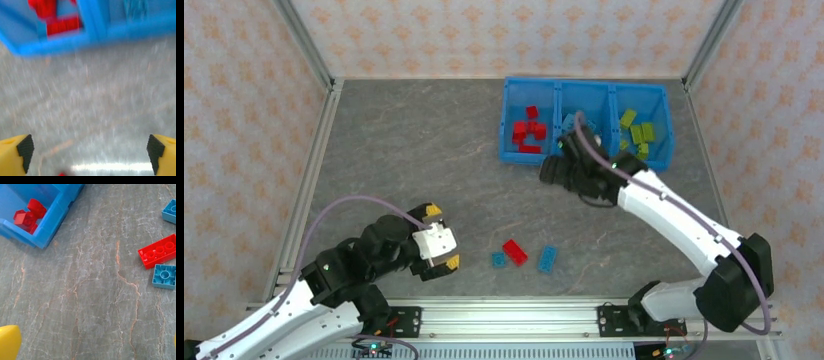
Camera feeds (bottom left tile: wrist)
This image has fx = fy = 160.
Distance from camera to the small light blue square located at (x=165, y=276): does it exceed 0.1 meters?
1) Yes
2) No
1
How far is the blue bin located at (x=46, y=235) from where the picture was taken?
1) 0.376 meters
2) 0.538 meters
1
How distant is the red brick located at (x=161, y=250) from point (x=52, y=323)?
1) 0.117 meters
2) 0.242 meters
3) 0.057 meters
2
